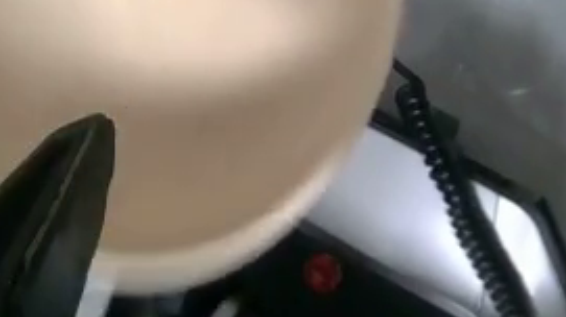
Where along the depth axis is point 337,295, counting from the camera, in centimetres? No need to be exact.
I'd say 53 centimetres.
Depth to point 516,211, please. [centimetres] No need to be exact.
Close to 46 centimetres.
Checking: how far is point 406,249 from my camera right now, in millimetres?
Looks like 514 millimetres.
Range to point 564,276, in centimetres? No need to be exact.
Point 564,276 sits about 47 centimetres away.
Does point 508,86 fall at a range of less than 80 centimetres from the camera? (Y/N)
Y.
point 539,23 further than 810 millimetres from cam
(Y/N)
N.
